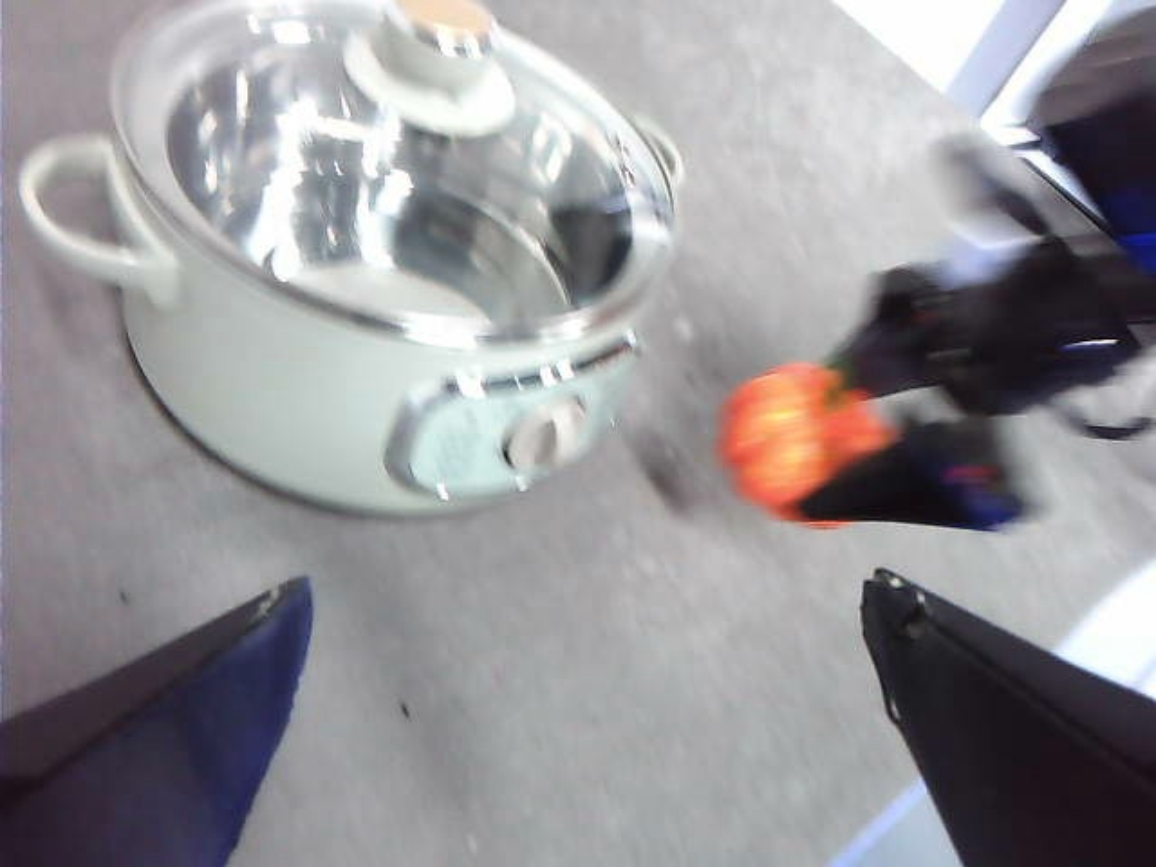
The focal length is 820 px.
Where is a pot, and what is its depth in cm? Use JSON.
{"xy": [387, 261], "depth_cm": 50.1}
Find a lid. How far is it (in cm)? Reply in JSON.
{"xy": [475, 197], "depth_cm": 47.7}
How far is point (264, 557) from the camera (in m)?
0.380
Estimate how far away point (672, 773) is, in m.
0.369
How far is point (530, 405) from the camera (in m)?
0.338
